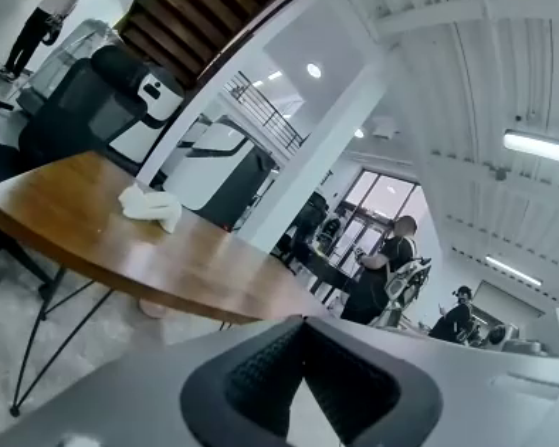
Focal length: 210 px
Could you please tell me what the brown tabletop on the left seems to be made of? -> Wood, with a glossy finish
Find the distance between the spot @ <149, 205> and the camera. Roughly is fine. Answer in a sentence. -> The spot @ <149, 205> has a depth from the camera of 19 inches.
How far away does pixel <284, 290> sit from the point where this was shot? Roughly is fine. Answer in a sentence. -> The camera sees pixel <284, 290> at a depth of 29 inches.
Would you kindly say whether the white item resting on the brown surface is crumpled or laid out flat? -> Crumpled or bunched up
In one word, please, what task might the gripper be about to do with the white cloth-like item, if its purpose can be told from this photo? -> Unclear
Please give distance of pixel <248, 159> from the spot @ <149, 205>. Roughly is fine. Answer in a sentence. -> Measured point to point, pixel <248, 159> and the spot @ <149, 205> are 55 inches apart.
